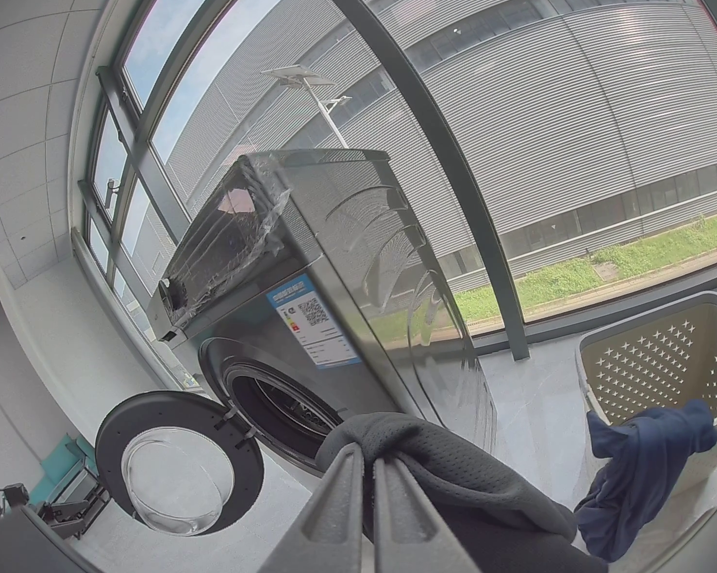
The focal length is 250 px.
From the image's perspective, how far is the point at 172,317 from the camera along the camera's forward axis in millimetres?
410

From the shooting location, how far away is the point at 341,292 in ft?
0.832

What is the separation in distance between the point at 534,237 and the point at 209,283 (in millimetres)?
981

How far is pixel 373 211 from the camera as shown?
37.0cm

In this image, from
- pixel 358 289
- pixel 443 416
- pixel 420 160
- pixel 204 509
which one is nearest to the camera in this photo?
pixel 358 289

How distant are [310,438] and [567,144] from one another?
1.176 m

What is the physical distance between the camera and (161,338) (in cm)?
51.7

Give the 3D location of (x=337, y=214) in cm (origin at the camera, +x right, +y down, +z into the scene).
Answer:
(-2.4, -8.4, 29.2)

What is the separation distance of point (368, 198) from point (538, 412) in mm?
782

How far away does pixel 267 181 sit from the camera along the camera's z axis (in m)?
0.221

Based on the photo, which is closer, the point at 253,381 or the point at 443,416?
the point at 443,416

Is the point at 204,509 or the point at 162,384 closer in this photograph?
the point at 204,509

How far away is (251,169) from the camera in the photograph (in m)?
0.216

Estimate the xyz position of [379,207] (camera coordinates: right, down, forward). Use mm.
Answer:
(34, -127, 397)

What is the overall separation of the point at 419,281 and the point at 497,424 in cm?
60.0

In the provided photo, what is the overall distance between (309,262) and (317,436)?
20.86 inches

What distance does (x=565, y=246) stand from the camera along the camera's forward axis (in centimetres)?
75.8

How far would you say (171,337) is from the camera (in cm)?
49.2

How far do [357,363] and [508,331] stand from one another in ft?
2.573

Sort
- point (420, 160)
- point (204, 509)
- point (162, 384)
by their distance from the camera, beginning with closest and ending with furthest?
point (204, 509)
point (420, 160)
point (162, 384)

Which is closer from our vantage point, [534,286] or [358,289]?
[358,289]

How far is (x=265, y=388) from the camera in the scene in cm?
59.5

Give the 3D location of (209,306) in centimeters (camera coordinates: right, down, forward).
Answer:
(-21.5, 2.6, 33.3)
